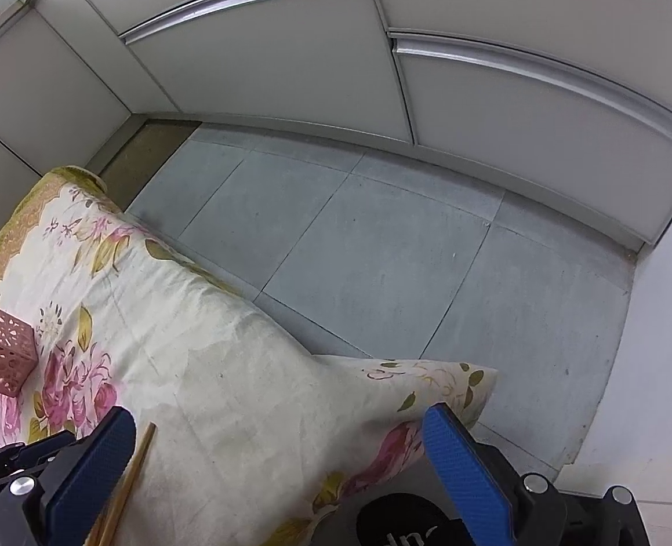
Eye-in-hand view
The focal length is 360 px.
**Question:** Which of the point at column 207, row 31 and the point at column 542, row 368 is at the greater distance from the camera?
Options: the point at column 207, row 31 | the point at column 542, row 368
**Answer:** the point at column 207, row 31

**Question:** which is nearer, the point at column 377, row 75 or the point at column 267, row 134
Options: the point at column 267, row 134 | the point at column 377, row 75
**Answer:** the point at column 377, row 75

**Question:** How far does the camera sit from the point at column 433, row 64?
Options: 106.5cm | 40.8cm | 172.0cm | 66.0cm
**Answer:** 40.8cm

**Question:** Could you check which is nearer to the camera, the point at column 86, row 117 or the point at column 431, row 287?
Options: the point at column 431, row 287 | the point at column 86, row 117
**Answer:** the point at column 431, row 287

